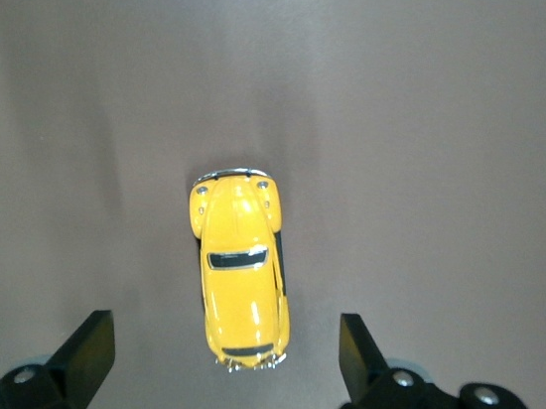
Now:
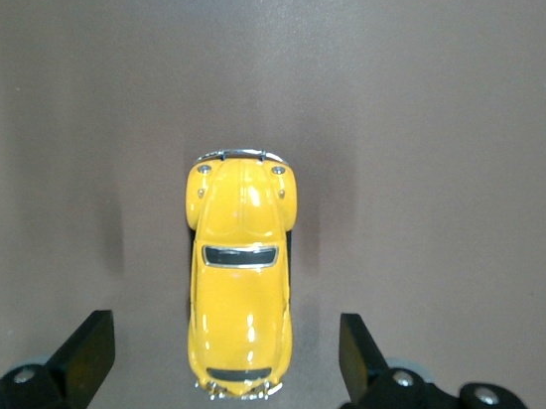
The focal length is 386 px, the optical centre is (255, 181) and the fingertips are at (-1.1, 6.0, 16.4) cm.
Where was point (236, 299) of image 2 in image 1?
[239, 293]
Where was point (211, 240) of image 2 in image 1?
[214, 248]
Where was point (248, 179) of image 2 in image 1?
[239, 194]
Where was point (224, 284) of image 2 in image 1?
[228, 282]
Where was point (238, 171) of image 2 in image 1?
[230, 188]
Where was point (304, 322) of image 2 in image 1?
[299, 303]
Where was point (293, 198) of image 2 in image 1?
[277, 206]
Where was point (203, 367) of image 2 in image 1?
[219, 348]
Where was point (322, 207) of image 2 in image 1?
[304, 208]
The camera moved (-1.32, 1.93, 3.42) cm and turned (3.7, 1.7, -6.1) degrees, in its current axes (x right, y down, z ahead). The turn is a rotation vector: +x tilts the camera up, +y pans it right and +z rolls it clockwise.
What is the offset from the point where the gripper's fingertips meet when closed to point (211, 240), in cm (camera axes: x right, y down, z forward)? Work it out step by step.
Match in image 1: (214, 248)
Lens distortion: small
Corrected for the turn = (214, 248) rotated by (-3.7, -1.7, 6.1) degrees = (193, 269)
Parallax in y = 269 − 240 = 29 px
Pixels from centre = 269 − 181 = 88 px
Depth = (focal length × move down − pixels from centre × move ahead) / parallax = (386 × 1.93 − 88 × 3.42) / 29 = (744.98 − 300.96) / 29 = 444.02 / 29 = 15.3 cm
Right of the camera = (x − centre x) × depth / focal length = (211 − 255) × 15.3 / 386 = -1.7 cm
Down from the camera = (y − centre y) × depth / focal length = (240 − 181) × 15.3 / 386 = 2.3 cm
Offset = (right, down, depth) − fingertips = (-1.7, 2.3, 15.3) − (-1.1, 6.0, 16.4) = (-0.6, -3.7, -1.1) cm
Between the fingers? no
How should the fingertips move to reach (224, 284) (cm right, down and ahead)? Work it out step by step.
Match in image 1: (228, 282)
Lens distortion: small
Corrected for the turn = (228, 282) rotated by (-3.7, -1.7, 6.1) degrees = (204, 305)
Parallax in y = 305 − 284 = 21 px
Pixels from centre = 305 − 181 = 124 px
Depth = (focal length × move down − pixels from centre × move ahead) / parallax = (386 × 1.93 − 124 × 3.42) / 21 = (744.98 − 424.08) / 21 = 320.9 / 21 = 15.3 cm
Right of the camera = (x − centre x) × depth / focal length = (224 − 255) × 15.3 / 386 = -1.2 cm
Down from the camera = (y − centre y) × depth / focal length = (284 − 181) × 15.3 / 386 = 4.1 cm
Offset = (right, down, depth) − fingertips = (-1.2, 4.1, 15.3) − (-1.1, 6.0, 16.4) = (-0.1, -1.9, -1.1) cm
Between the fingers? no
